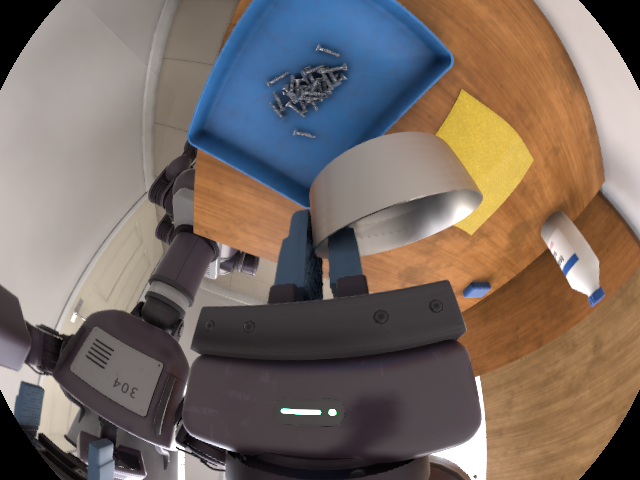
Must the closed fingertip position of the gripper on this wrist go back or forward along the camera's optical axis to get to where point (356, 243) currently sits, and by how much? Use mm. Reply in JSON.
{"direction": "back", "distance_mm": 40}

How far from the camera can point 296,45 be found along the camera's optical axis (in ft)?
0.404

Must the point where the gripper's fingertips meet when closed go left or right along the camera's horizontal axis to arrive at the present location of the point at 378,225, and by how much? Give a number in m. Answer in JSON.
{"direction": "right", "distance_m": 0.044}

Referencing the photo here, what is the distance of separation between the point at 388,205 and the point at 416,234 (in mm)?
98

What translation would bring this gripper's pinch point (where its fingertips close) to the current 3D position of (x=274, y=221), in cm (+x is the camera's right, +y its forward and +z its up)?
(-6.1, 13.7, 1.8)

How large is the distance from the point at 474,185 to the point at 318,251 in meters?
0.089

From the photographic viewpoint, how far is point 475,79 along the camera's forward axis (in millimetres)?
122

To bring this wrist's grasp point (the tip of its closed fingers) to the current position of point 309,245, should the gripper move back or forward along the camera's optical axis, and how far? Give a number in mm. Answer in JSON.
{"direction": "back", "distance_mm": 26}

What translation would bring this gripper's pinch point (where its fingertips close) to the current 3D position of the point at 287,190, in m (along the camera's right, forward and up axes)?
(-0.035, 0.078, 0.044)

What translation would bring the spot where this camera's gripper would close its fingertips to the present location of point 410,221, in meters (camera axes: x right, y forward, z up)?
(0.068, 0.024, 0.009)

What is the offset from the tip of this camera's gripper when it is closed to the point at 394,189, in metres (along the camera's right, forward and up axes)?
(0.023, -0.061, 0.012)

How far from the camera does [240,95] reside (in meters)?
0.155

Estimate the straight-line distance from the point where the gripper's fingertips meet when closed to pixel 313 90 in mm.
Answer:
118

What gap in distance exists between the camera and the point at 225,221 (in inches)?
10.74

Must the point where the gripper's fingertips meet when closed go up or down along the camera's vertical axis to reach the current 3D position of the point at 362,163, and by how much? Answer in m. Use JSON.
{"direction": "up", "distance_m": 0.025}

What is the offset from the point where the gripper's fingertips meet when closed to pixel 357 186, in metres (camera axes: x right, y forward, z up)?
(0.012, -0.053, 0.015)

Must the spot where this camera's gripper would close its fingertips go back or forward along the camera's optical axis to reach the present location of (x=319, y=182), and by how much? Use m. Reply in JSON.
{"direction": "back", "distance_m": 0.034}

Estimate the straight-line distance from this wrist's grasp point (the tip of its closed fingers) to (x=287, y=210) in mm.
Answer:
134

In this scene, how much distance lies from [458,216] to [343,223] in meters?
0.093

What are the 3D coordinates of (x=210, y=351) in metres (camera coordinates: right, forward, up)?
(-0.038, 0.060, -0.039)
